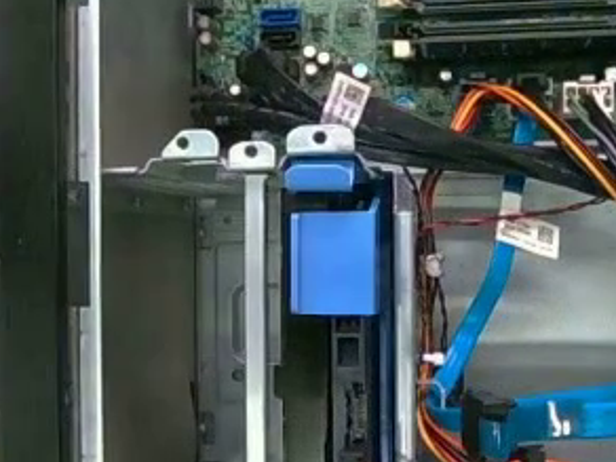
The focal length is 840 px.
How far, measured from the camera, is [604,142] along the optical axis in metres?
0.287

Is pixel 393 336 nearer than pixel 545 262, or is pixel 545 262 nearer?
pixel 393 336

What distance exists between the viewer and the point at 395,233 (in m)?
0.220

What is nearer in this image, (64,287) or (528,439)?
(528,439)

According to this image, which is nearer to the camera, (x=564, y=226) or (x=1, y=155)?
(x=1, y=155)

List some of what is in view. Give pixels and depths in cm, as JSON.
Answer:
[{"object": "cage", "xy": [249, 357], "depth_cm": 21.8}, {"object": "disk", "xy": [334, 260], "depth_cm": 21.1}]

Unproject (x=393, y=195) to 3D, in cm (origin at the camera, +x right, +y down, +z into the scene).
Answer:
(2.3, -0.9, 22.1)

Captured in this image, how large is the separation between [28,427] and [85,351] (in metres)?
0.023

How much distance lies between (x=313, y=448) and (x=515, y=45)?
0.179 meters

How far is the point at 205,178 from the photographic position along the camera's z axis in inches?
9.75

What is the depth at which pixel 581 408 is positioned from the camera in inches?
7.09

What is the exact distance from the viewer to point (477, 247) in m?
0.358

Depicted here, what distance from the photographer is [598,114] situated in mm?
295

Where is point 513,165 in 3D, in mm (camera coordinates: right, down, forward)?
(70, -22, 286)

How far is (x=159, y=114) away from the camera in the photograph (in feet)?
0.993

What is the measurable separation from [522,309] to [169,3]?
19.1 centimetres

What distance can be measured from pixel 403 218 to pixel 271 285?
0.128 feet

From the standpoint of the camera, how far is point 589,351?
352mm
